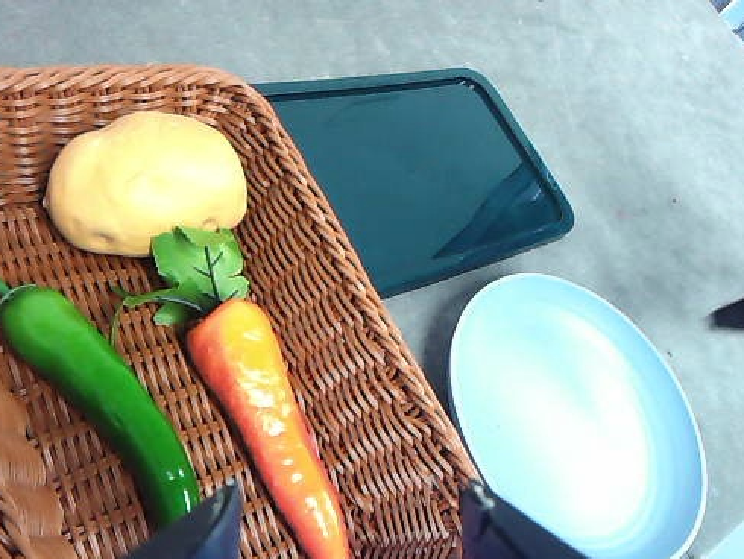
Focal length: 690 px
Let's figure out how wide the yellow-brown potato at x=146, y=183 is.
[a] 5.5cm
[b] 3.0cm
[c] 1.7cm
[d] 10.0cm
[a]
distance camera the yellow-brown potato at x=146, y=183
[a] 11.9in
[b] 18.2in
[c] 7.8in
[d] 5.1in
[a]
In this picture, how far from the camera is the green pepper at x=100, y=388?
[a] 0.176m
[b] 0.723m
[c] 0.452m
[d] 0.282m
[d]
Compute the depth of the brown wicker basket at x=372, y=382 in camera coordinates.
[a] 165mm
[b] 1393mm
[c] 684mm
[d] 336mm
[d]
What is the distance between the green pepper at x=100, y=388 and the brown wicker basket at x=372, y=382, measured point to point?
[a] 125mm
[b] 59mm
[a]
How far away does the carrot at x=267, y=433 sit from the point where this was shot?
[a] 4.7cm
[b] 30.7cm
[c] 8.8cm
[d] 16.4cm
[b]
